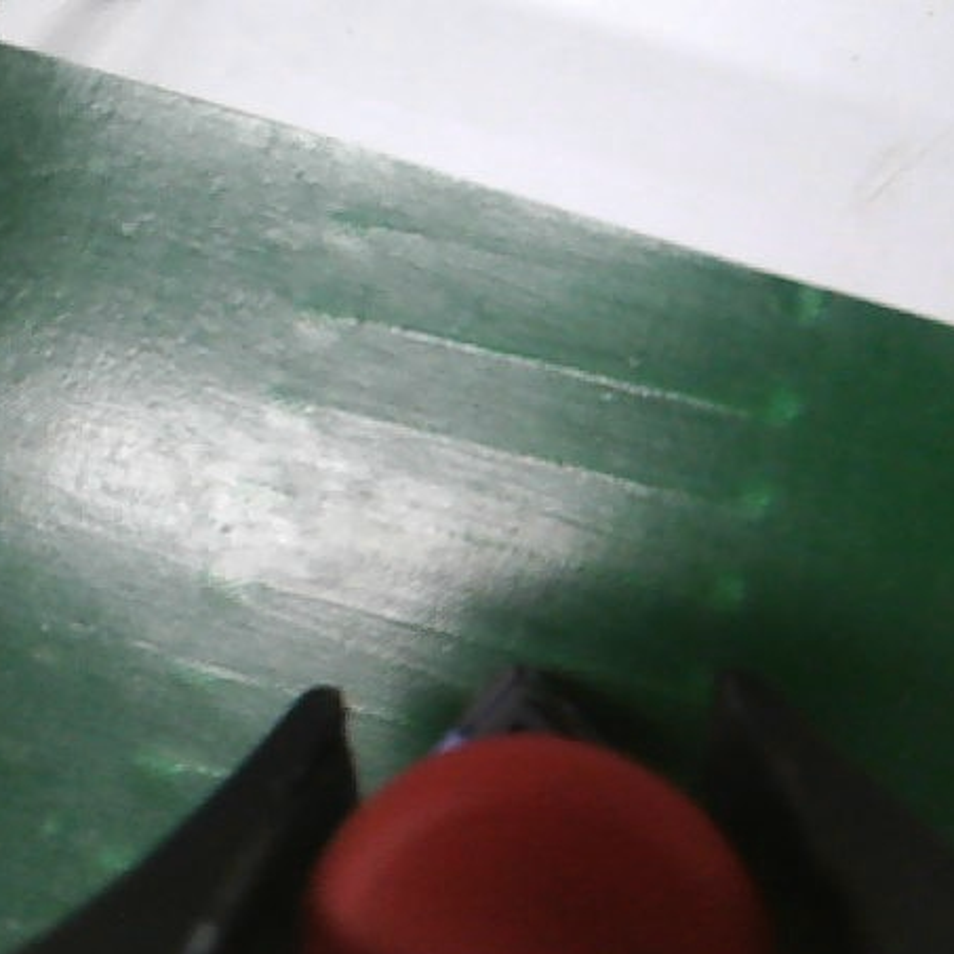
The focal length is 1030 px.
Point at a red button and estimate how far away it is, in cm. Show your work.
Position in the image: (525, 872)
Edge pixels: (316, 872), (744, 872)
Size in the image = 744 − 316 = 428 px
Physical size ≈ 3.7 cm
Distance = focal length × physical size ÷ size in the image = 1030 × 3.7 ÷ 428 = 8.9 cm
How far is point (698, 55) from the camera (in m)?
0.247
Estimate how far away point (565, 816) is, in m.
0.087
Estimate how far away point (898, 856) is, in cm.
7.9
